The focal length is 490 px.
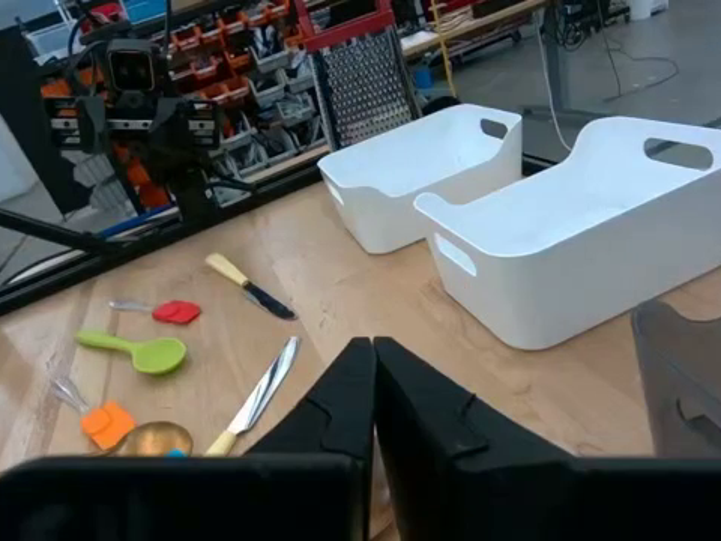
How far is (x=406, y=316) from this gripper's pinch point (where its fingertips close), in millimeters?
297

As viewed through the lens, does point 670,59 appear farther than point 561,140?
Yes

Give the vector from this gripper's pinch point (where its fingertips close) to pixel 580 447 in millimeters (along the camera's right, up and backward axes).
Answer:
(115, -74, -156)

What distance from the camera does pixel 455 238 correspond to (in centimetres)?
32.7

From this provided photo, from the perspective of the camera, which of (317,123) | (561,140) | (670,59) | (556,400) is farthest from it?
(670,59)

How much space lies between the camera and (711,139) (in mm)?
351

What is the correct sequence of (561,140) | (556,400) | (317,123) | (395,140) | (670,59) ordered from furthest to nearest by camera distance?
(670,59) → (561,140) → (317,123) → (395,140) → (556,400)

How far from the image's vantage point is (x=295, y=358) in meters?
0.396

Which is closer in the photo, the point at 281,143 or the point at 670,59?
the point at 281,143

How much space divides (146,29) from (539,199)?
2009 millimetres

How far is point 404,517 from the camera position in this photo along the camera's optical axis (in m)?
0.080

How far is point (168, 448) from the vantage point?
13.24 inches

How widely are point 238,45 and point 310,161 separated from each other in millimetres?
1600

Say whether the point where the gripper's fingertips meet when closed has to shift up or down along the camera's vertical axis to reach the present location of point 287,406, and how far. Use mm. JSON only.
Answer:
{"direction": "down", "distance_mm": 80}

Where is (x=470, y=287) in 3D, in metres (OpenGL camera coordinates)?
(0.076, -0.012, -0.347)

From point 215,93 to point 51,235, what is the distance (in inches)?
68.07

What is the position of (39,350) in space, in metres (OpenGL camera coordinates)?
(-0.375, -0.094, -0.535)

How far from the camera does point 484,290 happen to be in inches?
12.87

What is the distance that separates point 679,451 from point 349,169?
41.1 centimetres

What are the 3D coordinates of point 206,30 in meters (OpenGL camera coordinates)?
(-0.658, 1.022, -2.022)

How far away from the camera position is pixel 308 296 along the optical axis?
18.67 inches

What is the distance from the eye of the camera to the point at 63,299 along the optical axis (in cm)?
64.9

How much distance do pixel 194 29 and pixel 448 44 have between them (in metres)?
1.157

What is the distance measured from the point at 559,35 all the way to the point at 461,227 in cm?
297.6

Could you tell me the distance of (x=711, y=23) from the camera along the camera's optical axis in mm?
3967

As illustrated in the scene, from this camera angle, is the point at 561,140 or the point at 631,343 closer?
the point at 631,343

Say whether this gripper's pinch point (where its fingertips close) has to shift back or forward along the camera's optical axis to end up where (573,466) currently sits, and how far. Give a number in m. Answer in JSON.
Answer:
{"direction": "back", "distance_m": 0.073}
